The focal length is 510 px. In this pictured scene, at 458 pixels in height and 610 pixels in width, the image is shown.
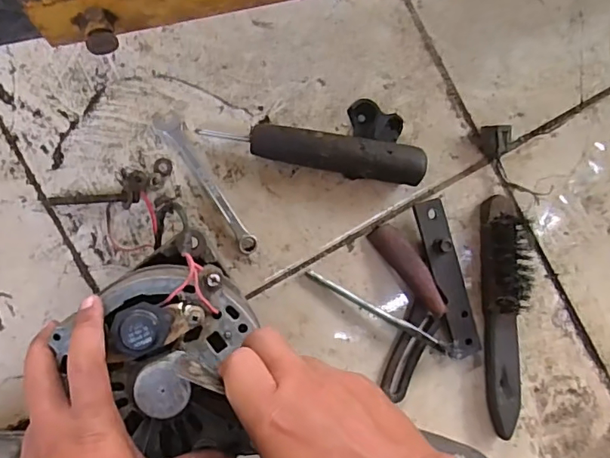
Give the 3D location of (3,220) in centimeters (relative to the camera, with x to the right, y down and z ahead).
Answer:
(-27.2, -0.8, 44.7)

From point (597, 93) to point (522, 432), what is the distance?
0.363m

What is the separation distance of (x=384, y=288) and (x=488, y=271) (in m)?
0.105

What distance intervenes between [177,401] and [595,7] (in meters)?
0.562

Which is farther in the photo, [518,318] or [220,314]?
[518,318]

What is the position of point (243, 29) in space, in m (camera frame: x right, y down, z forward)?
(-0.059, -0.191, 0.488)

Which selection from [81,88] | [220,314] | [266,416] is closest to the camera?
[266,416]

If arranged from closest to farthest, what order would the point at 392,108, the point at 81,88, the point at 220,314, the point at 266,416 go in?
1. the point at 266,416
2. the point at 220,314
3. the point at 81,88
4. the point at 392,108

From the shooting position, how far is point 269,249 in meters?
0.492

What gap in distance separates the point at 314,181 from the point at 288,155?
0.131 feet

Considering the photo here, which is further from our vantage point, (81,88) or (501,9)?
(501,9)

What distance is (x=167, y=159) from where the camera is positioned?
0.474 meters

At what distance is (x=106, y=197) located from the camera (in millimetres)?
456

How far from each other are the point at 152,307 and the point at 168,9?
0.207m

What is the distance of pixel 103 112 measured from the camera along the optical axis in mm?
465

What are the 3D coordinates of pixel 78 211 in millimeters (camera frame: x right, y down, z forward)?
(-208, -16, 459)

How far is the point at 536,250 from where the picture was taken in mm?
547

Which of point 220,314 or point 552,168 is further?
point 552,168

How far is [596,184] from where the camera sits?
55.4 cm

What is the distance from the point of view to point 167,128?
0.472 m

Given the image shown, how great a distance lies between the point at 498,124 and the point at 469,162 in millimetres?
47

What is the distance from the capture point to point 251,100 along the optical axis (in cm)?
49.0

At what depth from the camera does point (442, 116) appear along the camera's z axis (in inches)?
20.64
